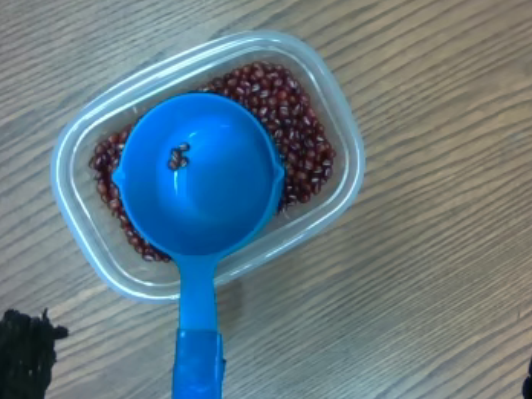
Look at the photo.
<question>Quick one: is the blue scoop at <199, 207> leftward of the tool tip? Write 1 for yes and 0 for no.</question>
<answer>1</answer>
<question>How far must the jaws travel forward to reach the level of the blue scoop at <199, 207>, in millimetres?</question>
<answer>Approx. 174 millimetres.</answer>
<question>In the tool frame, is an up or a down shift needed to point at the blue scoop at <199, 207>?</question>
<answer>Down.</answer>
